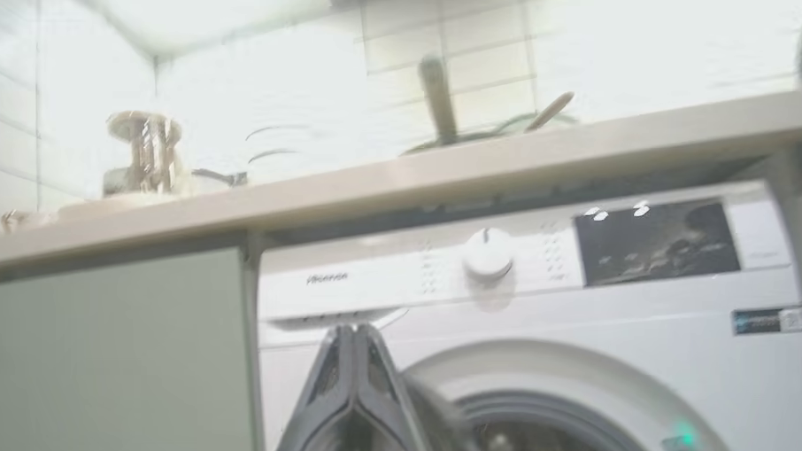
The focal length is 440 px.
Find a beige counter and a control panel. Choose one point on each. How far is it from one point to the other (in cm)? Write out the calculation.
Beige counter: at (420, 173), depth ≈ 47.1 cm
Control panel: at (651, 244), depth ≈ 43.6 cm
Offset across the image ≈ 24.2 cm
Depth offset = 47.1 − 43.6 = 3.5 cm
Total distance = √(offset across the image² + depth offset²) = √(24.2² + 3.5²) = 24.5 cm
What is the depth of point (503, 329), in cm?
47.3
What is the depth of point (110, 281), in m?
0.589
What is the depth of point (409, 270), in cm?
49.9
